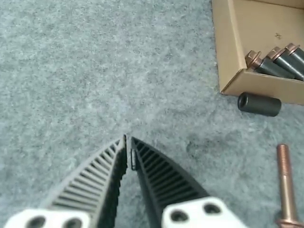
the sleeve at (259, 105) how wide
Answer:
about 1.7 cm
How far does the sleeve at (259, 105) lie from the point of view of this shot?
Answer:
about 19.1 cm
